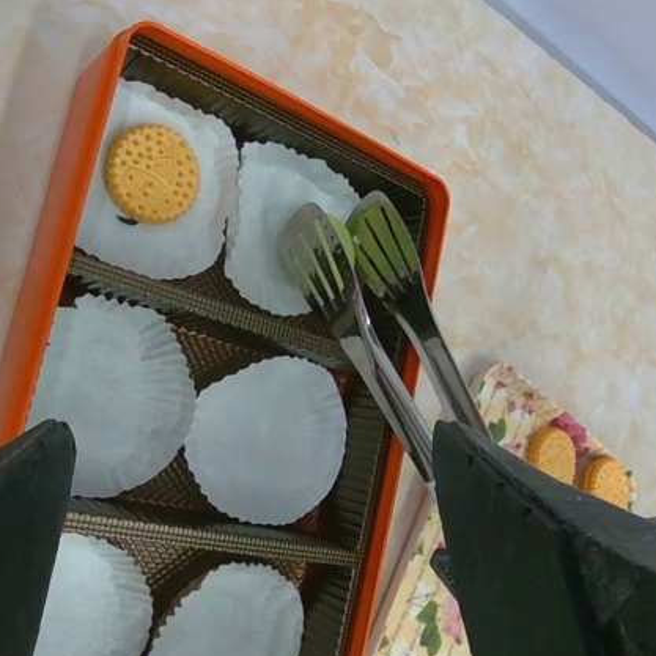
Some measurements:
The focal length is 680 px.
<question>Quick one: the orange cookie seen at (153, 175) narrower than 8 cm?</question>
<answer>yes</answer>
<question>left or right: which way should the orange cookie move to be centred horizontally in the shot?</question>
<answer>right</answer>
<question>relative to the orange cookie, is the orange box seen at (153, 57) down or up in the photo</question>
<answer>up</answer>
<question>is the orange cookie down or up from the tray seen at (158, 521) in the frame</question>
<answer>up</answer>
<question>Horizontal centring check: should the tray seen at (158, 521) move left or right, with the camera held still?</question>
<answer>right</answer>
